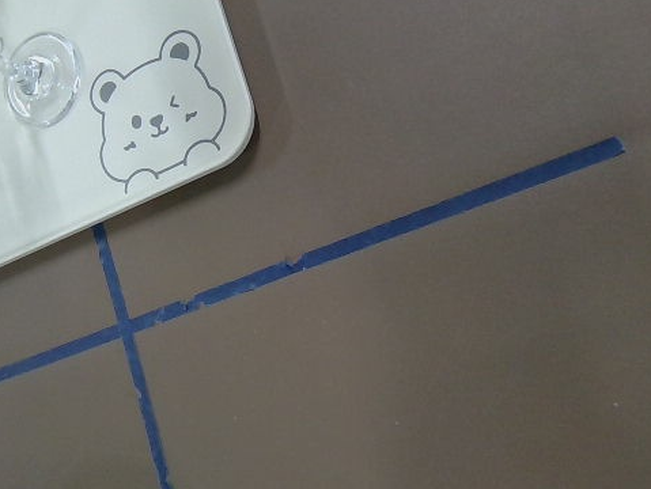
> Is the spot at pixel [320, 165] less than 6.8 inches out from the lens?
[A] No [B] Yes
[A] No
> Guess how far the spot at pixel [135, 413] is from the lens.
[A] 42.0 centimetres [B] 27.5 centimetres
[A] 42.0 centimetres
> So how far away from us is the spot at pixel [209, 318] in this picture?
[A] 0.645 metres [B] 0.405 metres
[B] 0.405 metres
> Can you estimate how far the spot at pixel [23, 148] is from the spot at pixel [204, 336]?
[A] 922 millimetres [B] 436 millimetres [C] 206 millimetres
[C] 206 millimetres
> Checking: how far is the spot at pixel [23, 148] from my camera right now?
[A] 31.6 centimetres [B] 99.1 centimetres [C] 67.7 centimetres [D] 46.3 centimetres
[D] 46.3 centimetres
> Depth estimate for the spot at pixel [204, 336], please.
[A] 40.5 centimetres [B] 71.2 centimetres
[A] 40.5 centimetres
